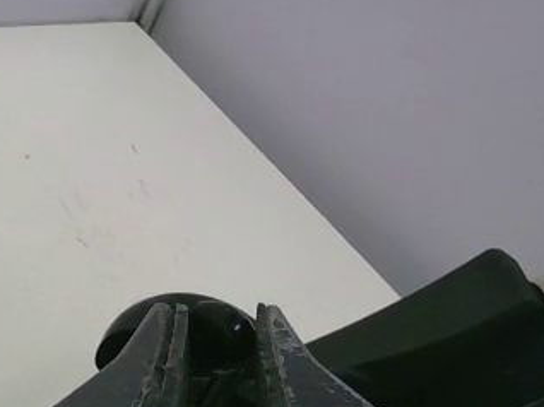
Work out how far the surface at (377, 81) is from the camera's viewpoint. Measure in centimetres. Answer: about 73.0cm
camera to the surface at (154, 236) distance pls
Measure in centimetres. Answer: about 59.7cm
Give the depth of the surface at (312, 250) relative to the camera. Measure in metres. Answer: about 0.699m
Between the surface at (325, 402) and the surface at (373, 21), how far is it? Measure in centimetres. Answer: about 67.2cm
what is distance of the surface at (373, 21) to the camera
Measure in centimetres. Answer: about 71.9cm
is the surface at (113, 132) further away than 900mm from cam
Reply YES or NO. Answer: NO
